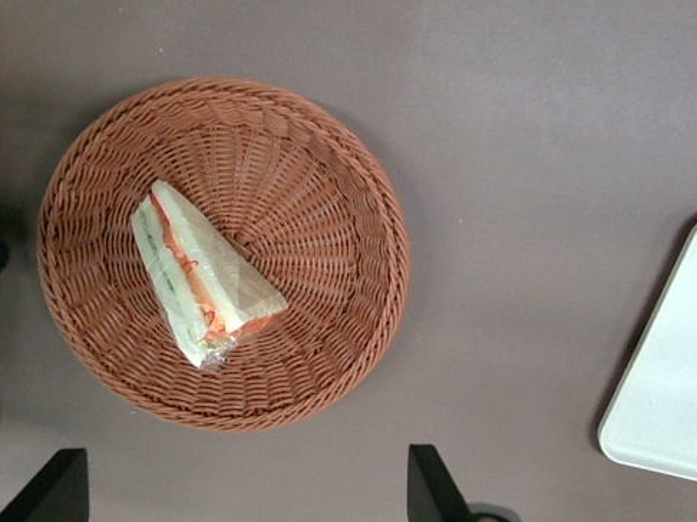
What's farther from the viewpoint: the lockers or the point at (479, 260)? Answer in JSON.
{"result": null}
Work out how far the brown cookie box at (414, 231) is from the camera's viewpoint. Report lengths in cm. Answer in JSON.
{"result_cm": null}
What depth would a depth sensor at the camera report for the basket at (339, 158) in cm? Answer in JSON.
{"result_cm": 42.3}
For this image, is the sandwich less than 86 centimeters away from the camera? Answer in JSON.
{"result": true}
